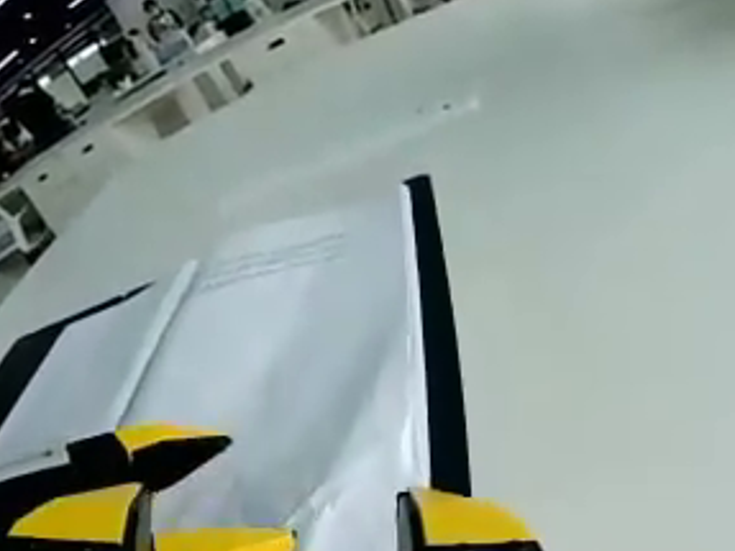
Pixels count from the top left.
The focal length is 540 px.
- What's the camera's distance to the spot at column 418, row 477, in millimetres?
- I'd estimate 192 millimetres.
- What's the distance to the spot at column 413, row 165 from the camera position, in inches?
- The camera is 17.1 inches from the spot at column 413, row 165.
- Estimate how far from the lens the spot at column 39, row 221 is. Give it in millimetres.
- Roughly 2895 millimetres.
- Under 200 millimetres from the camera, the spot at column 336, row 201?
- No
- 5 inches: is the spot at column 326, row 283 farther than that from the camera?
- Yes
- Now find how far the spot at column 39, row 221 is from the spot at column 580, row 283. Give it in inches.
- approx 134.0 inches
